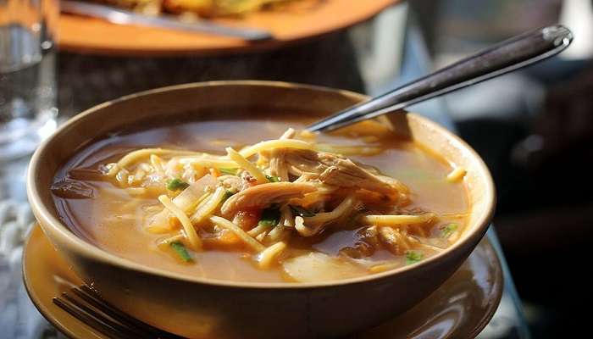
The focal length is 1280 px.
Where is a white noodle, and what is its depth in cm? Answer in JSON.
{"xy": [183, 221], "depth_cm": 42.4}
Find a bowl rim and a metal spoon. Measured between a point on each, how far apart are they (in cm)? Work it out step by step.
Bowl rim: pixel (183, 277), depth ≈ 37.8 cm
Metal spoon: pixel (459, 75), depth ≈ 48.9 cm
Offset across the image ≈ 11.7 cm
Depth offset = 48.9 - 37.8 = 11.1 cm
Total distance = √(offset across the image² + depth offset²) = √(11.7² + 11.1²) = 16.1 cm
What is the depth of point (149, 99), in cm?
49.9
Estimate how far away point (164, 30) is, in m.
0.651
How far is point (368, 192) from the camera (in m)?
0.452
